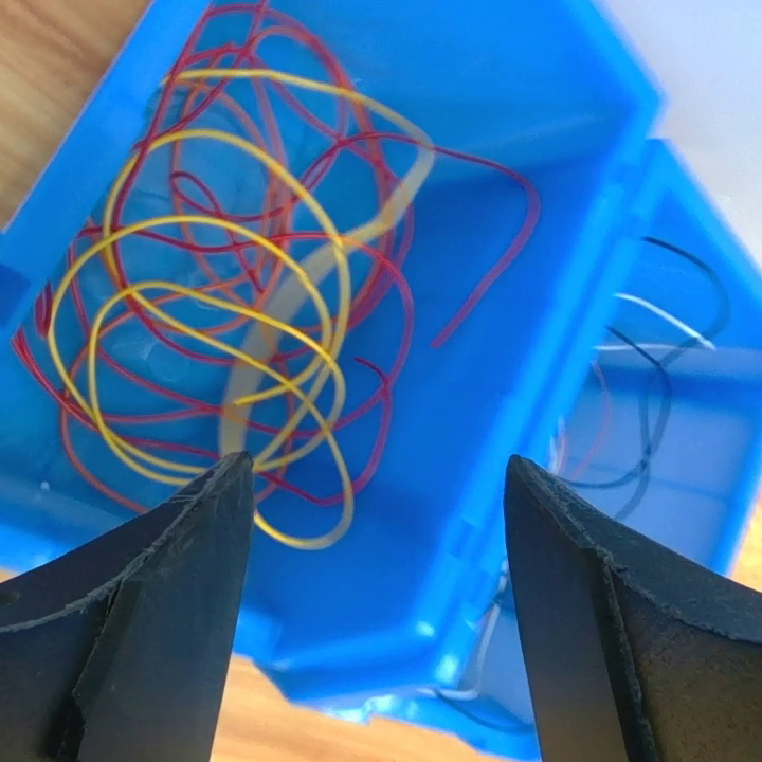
Q1. Camera distance of the blue bin at (x=511, y=75) in centimeters? Digits only.
A1. 24.8

Q2. What direction, left or right, puts the gripper in line with the blue bin at (x=511, y=75)?
A2. right

